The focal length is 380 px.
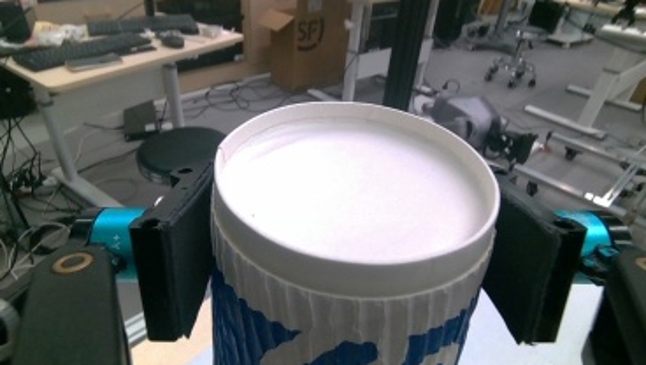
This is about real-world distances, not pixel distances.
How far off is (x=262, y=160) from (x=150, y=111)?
7.635 feet

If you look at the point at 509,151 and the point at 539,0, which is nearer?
the point at 509,151

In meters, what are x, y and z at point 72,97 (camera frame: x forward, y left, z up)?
(1.505, 1.029, 0.350)

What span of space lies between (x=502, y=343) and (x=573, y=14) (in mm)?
4848

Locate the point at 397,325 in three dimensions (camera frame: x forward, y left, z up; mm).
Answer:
(64, -12, -24)

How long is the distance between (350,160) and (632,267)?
0.180ft

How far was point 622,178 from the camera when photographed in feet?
6.155

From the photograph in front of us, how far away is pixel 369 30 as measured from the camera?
2294mm

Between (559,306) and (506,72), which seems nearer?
(559,306)

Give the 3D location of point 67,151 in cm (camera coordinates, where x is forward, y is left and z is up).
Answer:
(152.5, 106.5, 12.8)

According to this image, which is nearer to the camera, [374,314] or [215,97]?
[374,314]

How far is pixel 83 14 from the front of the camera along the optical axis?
1661 millimetres

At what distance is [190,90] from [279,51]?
680 mm

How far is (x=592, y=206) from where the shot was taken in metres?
1.794

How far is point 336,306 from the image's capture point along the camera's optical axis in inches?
2.43

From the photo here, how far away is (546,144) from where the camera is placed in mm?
2263

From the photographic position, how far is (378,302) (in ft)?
0.202

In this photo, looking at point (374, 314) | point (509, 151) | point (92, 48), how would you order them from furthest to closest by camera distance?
point (509, 151) → point (92, 48) → point (374, 314)

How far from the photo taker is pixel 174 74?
178.0 cm

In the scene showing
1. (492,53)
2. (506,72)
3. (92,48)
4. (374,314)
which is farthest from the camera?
(492,53)

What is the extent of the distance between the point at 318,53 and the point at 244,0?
62.1cm

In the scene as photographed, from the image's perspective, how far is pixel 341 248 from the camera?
0.222 ft

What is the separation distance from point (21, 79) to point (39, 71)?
4.375 feet
